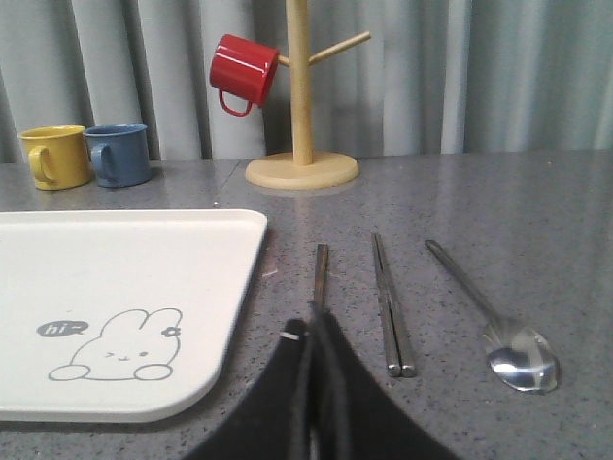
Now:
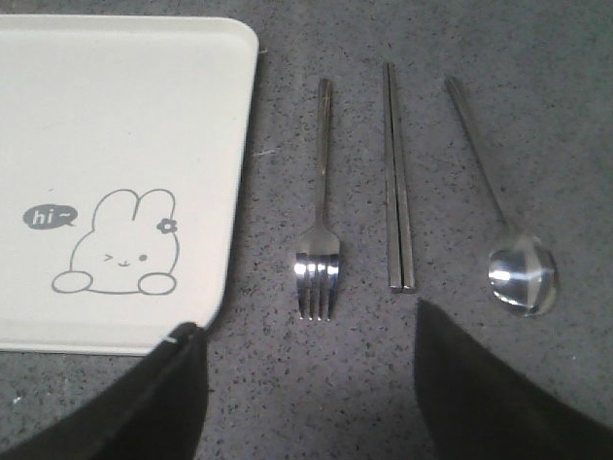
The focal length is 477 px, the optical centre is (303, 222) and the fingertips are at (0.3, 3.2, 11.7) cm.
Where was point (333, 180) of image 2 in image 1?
[330, 301]
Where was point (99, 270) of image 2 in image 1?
[98, 364]
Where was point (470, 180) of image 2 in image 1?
[458, 299]
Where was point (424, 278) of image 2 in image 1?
[423, 366]
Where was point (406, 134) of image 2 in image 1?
[395, 273]
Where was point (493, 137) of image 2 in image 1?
[474, 273]
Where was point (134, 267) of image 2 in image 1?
[133, 361]
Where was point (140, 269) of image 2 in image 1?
[139, 362]
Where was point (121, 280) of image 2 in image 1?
[119, 370]
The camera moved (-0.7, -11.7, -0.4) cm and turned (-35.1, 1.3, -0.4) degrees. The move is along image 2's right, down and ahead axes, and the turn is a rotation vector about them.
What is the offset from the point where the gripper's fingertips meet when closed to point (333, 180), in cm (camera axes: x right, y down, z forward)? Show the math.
In image 1: (330, 301)
Lens distortion: small
Without the rotation = (330, 301) rotated by (35.1, -1.3, 0.4) degrees = (321, -7)
Shift in y = -7 - 180 = -187 px
Pixels from centre = -7 - 222 = -229 px
Depth = (focal length * move down - pixels from centre * move ahead) / shift = (477 * (-11.7) - (-229) * (-0.4)) / (-187) = (-5580.9 - 91.6) / (-187) = -5672.5 / (-187) = 30.3 cm
Right of the camera = (x - centre x) * depth / focal length = (333 - 303) * 30.3 / 477 = 1.9 cm
Down from the camera = (y - centre y) * depth / focal length = (180 - 222) * 30.3 / 477 = -2.7 cm
From the fingertips = (right, down, depth) - fingertips = (1.9, -2.7, 30.3) - (0.3, 3.2, 11.7) = (1.6, -5.9, 18.6) cm
Between the fingers? no
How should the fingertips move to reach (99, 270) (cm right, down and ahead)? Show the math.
In image 1: (98, 364)
Lens distortion: small
Without the rotation = (98, 364) rotated by (35.1, -1.3, 0.4) degrees = (82, 61)
Shift in y = 61 - 270 = -209 px
Pixels from centre = 61 - 222 = -161 px
Depth = (focal length * move down - pixels from centre * move ahead) / shift = (477 * (-11.7) - (-161) * (-0.4)) / (-209) = (-5580.9 - 64.4) / (-209) = -5645.3 / (-209) = 27.0 cm
Right of the camera = (x - centre x) * depth / focal length = (99 - 303) * 27.0 / 477 = -11.5 cm
Down from the camera = (y - centre y) * depth / focal length = (270 - 222) * 27.0 / 477 = 2.7 cm
From the fingertips = (right, down, depth) - fingertips = (-11.5, 2.7, 27.0) - (0.3, 3.2, 11.7) = (-11.8, -0.5, 15.3) cm
Between the fingers? no
